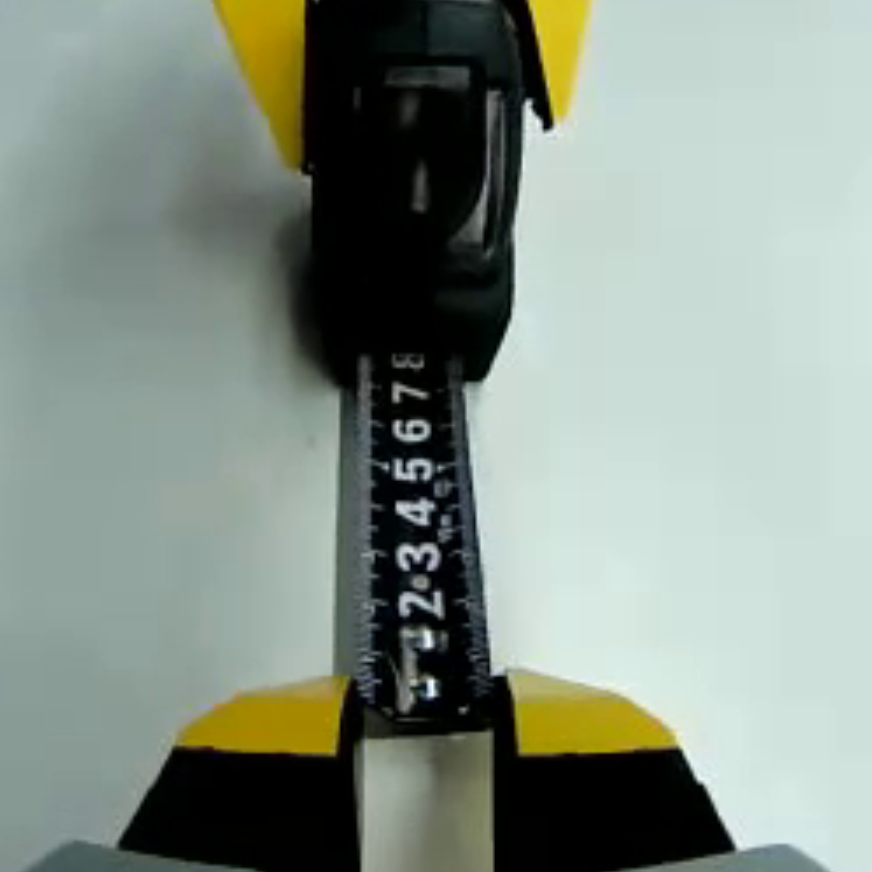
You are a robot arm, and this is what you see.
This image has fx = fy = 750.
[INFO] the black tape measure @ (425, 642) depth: 12.3 cm.
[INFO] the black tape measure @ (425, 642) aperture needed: 2.2 cm.
